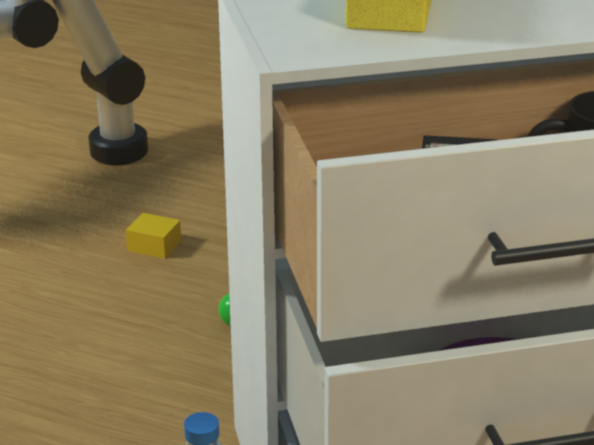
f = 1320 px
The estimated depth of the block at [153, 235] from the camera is 173.9cm.
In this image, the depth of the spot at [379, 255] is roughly 97.4cm.
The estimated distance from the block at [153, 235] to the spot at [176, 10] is 91.4cm.
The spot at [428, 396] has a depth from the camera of 101.8cm.
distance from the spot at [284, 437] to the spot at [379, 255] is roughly 31.7cm
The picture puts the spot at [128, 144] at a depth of 197.0cm.
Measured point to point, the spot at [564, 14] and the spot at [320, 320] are 36.7cm apart.
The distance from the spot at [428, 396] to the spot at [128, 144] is 104.6cm.
